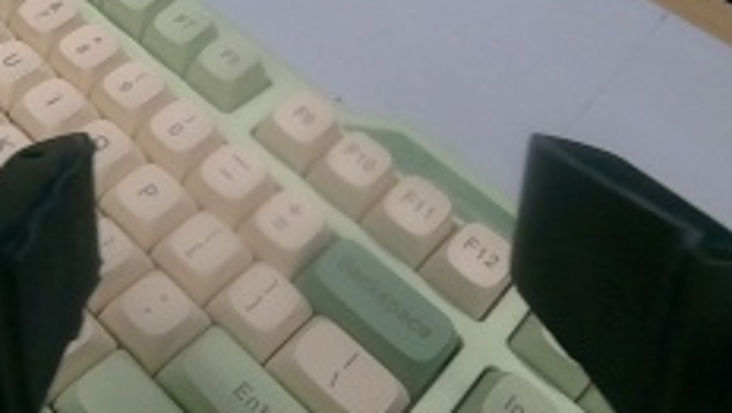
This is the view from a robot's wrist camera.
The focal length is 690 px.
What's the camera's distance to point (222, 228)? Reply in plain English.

Maybe 159 millimeters.

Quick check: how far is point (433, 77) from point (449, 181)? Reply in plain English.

About 95 millimeters, straight-line.

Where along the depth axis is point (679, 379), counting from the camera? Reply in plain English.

Roughly 79 millimeters.

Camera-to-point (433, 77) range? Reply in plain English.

Estimated at 277 millimeters.

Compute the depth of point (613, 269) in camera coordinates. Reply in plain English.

Estimated at 86 millimeters.

